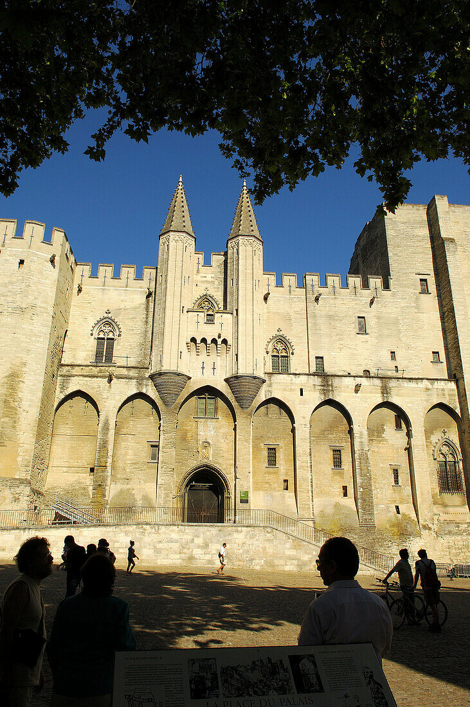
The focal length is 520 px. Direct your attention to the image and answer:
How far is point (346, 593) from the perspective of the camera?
320cm

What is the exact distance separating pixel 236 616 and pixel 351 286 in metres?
24.3

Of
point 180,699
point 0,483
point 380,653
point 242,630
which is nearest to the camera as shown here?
point 180,699

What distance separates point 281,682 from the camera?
2.63 metres

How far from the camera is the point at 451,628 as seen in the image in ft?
36.4

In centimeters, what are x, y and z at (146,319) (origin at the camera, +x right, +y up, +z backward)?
(-507, 198, -2995)

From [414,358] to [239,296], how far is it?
11.2 meters

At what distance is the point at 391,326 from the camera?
31.6m

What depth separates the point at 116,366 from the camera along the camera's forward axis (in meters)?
27.7

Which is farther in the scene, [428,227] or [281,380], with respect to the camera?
[428,227]

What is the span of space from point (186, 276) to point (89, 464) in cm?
1135

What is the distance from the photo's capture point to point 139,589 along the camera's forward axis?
14.9 m

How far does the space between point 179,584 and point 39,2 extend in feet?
50.2

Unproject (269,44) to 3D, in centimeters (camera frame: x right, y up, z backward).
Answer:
(54, 493, -828)

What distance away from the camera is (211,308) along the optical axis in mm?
30391

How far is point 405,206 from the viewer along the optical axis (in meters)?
34.1

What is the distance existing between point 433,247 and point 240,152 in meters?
26.8

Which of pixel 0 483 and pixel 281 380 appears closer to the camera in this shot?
pixel 0 483

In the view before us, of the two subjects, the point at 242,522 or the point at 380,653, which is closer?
the point at 380,653

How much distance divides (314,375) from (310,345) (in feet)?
7.48

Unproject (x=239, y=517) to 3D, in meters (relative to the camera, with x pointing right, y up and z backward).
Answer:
(0.22, -7.95, -25.17)

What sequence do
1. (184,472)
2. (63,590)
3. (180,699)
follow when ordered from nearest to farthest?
(180,699) → (63,590) → (184,472)

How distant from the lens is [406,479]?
2853 centimetres
